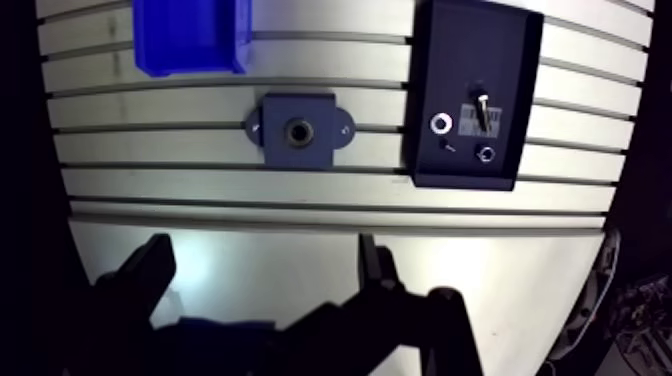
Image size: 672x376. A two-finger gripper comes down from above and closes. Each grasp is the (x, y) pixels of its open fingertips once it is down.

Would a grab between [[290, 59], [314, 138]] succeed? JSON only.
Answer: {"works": false, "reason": "finger_hits_object"}

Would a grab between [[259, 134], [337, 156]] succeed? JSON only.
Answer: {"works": true}

